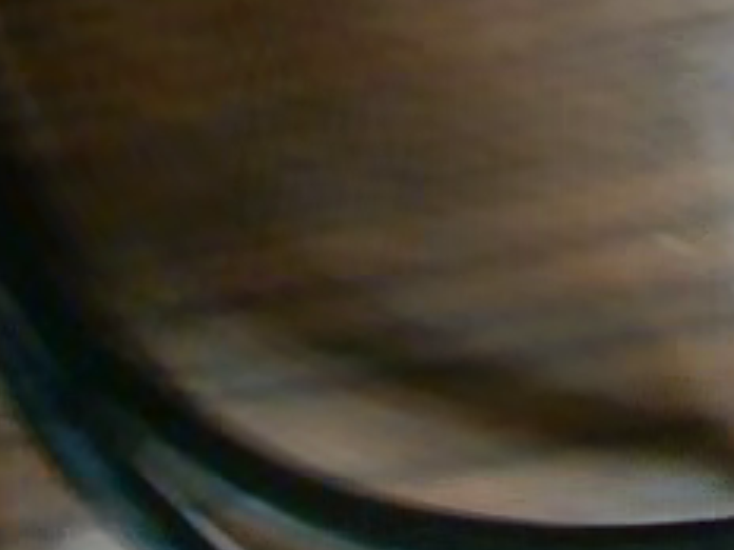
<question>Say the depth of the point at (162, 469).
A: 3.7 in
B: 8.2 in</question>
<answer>A</answer>
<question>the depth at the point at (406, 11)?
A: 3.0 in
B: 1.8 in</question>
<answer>A</answer>
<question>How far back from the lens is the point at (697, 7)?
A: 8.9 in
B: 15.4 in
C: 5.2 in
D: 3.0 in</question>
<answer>D</answer>
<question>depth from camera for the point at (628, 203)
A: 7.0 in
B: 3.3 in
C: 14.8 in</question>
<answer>B</answer>
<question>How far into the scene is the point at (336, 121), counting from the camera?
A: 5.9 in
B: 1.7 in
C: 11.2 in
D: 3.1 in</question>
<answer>D</answer>
